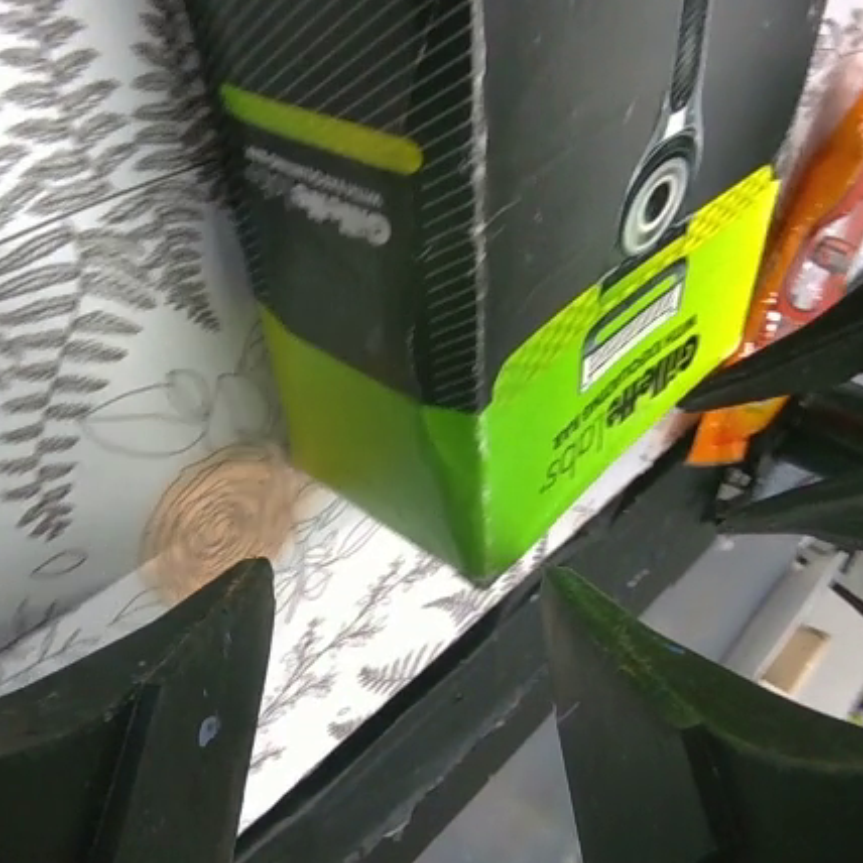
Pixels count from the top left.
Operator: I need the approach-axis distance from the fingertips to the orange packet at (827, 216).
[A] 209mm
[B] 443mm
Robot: [A] 209mm
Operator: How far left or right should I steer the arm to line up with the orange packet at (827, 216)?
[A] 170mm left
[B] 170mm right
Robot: [B] 170mm right
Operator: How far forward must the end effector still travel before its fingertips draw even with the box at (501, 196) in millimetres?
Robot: 7mm
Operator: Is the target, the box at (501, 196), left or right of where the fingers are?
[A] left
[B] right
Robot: [B] right
